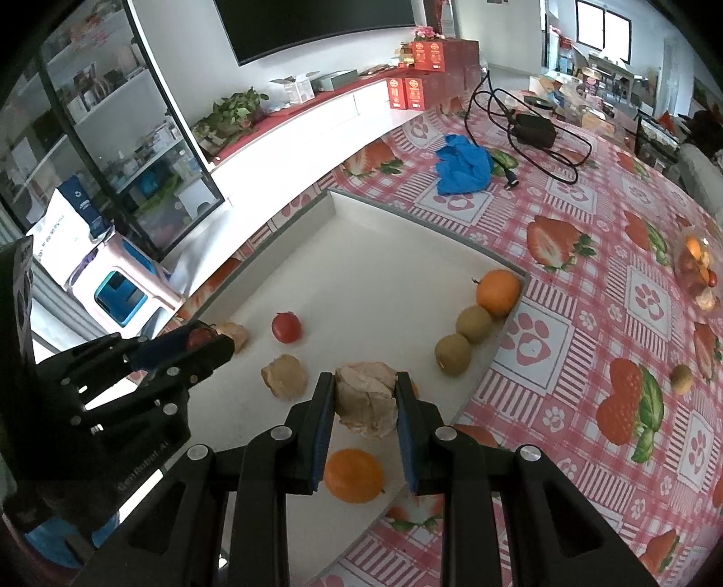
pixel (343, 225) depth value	27.8 centimetres
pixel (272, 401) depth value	19.2 centimetres
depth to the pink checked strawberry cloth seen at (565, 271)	21.1 centimetres
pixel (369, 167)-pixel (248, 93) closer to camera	Pixel (369, 167)
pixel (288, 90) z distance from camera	132.1 centimetres
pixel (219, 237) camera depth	122.4 centimetres
